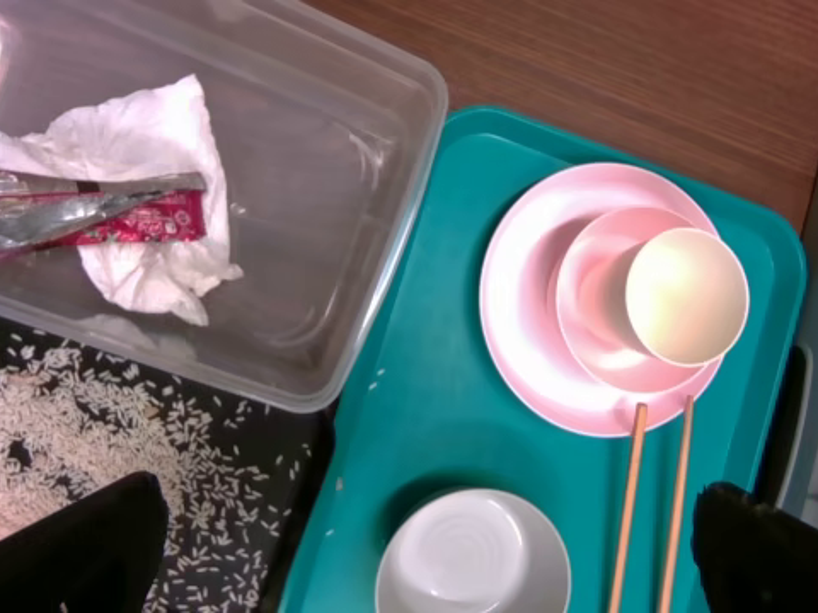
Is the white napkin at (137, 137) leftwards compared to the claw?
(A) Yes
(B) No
A
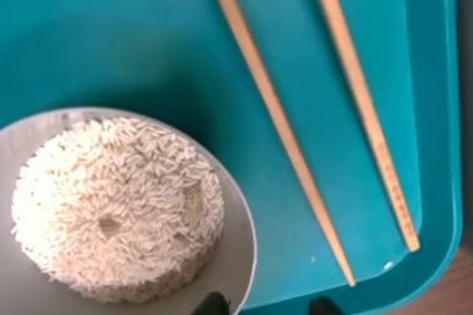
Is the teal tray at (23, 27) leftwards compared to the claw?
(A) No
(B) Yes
B
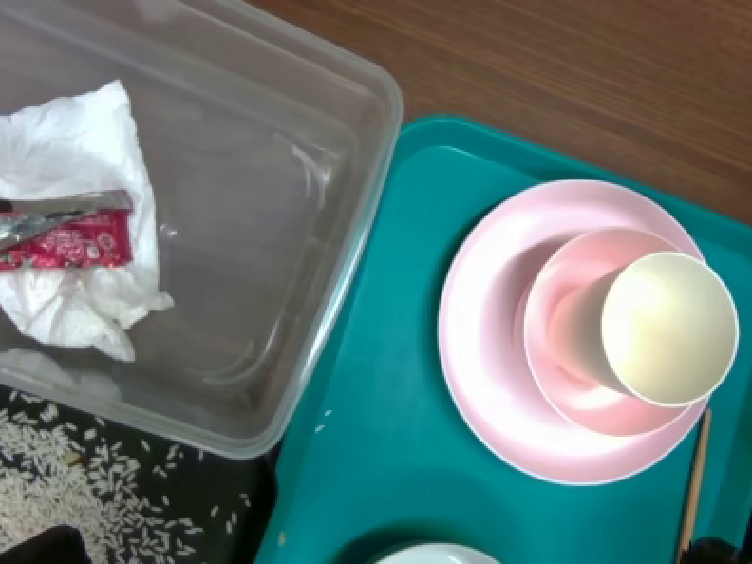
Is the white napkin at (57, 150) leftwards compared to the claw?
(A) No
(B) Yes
B
